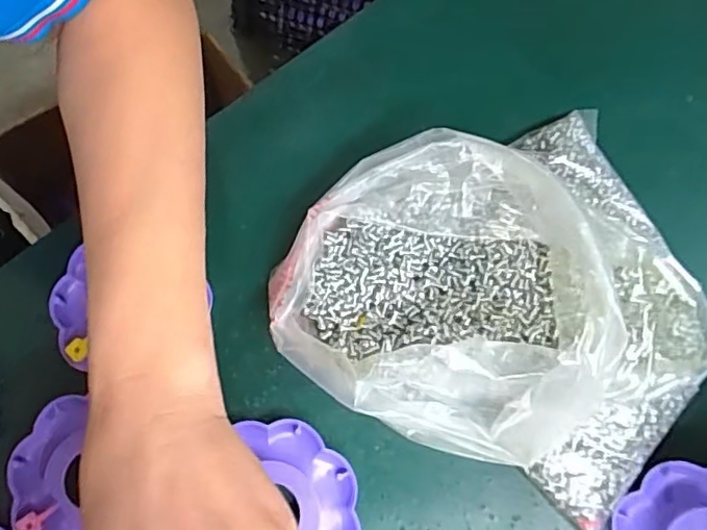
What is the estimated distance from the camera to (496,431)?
32.8cm

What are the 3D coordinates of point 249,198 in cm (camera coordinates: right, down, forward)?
(-6.5, -4.1, 36.8)

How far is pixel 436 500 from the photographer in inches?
13.28

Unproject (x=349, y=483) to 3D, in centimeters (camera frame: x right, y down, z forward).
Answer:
(-0.4, 11.0, 32.6)

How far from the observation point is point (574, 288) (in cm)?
36.7

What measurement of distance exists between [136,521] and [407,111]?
28.2 cm

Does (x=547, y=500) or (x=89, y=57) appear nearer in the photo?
(x=89, y=57)

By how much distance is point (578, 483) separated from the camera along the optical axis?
343mm

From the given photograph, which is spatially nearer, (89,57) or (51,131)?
(89,57)

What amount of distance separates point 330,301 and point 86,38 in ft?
0.610

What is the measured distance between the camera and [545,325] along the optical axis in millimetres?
364

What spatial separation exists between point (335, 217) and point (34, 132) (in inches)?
26.47

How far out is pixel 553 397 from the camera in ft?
1.099

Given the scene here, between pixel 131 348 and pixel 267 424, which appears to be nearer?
pixel 131 348

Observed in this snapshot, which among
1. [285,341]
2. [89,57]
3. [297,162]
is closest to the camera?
[89,57]

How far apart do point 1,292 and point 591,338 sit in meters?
0.314

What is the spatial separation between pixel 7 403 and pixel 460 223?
0.273 metres

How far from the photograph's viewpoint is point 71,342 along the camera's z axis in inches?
12.54

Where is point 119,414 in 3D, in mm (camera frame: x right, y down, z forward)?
(-91, 58, 233)

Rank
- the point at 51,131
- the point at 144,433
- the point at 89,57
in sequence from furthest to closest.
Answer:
the point at 51,131, the point at 89,57, the point at 144,433

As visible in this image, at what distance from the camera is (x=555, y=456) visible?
0.341 metres

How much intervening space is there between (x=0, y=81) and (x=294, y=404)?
1.112m

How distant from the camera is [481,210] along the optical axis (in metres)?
0.356
